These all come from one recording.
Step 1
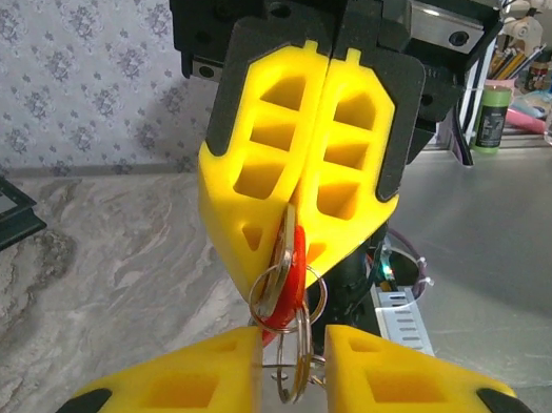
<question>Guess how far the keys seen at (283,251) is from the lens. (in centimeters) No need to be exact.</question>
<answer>9</answer>
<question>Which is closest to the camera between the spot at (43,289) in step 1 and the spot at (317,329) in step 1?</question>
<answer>spot at (317,329) in step 1</answer>
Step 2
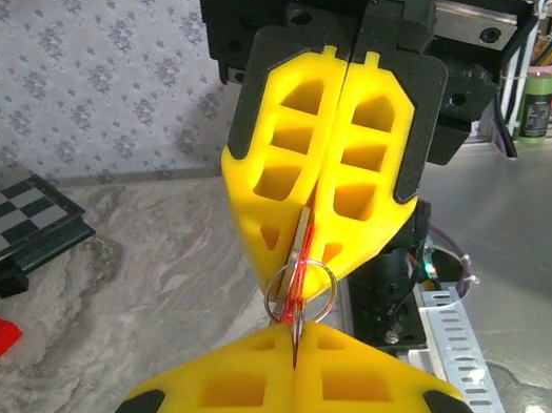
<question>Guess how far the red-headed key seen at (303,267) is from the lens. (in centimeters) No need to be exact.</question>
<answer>10</answer>
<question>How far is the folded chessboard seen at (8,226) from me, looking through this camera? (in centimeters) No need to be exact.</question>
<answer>58</answer>
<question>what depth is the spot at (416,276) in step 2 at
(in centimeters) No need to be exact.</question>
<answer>47</answer>
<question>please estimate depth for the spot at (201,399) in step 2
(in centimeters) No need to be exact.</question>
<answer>7</answer>
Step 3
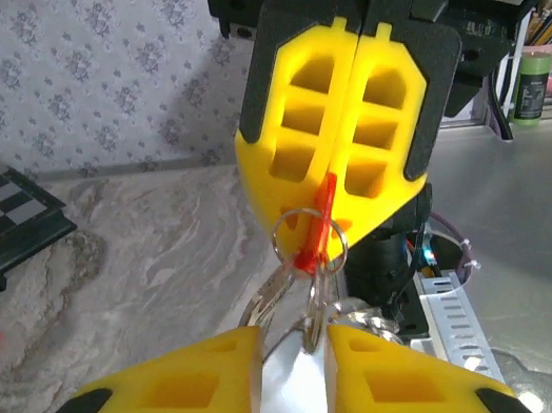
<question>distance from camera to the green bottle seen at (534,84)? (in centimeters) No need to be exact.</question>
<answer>62</answer>
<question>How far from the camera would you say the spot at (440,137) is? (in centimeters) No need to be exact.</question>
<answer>66</answer>
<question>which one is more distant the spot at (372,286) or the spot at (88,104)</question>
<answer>spot at (88,104)</answer>
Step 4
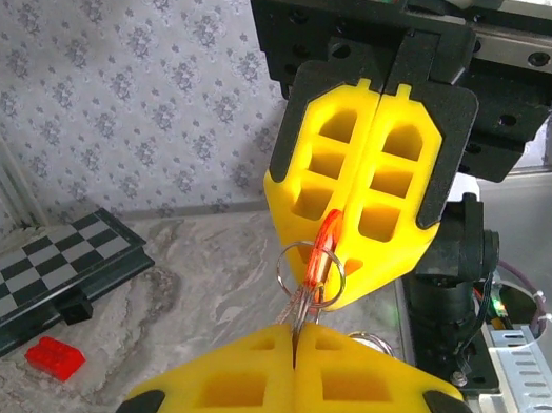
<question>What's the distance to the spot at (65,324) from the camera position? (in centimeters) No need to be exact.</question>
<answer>56</answer>
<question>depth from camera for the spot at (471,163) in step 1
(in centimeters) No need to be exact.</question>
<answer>68</answer>
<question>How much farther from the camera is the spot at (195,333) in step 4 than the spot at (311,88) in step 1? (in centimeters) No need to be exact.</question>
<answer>39</answer>
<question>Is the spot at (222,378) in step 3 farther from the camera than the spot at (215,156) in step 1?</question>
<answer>No</answer>
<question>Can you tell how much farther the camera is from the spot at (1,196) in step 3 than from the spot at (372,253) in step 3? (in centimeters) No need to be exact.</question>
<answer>19</answer>
